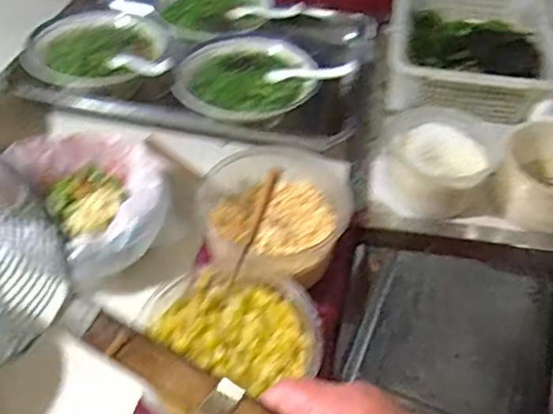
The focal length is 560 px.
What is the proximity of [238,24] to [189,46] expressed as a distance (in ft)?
0.397

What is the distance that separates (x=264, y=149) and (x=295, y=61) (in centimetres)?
19.5

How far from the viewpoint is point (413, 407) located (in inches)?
37.60

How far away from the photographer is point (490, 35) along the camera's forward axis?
101.0 centimetres

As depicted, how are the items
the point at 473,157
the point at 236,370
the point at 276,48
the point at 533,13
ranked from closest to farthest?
the point at 236,370
the point at 473,157
the point at 276,48
the point at 533,13

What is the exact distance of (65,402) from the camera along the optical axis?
516mm

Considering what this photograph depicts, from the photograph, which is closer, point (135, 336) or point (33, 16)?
point (135, 336)

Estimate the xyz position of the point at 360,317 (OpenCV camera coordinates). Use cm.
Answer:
(16.3, 21.4, 109.6)

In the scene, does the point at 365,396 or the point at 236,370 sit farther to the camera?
the point at 236,370

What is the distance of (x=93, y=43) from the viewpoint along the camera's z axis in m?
0.815

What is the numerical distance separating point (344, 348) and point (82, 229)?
23.08 inches

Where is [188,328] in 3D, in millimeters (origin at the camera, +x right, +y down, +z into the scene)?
(-80, 110, 512)

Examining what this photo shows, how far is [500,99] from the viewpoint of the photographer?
0.786m

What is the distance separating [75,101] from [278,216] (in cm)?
36.3

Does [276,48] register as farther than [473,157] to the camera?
Yes

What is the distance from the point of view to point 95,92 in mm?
775

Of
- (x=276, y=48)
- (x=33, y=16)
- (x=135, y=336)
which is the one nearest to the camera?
(x=135, y=336)

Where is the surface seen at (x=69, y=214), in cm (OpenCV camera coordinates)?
(-23.4, 0.9, 64.0)

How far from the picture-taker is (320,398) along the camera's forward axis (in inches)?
11.83

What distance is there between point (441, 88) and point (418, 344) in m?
0.514

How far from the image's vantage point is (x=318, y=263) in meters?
0.572

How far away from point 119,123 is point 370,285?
0.604m

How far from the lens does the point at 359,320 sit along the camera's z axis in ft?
3.580
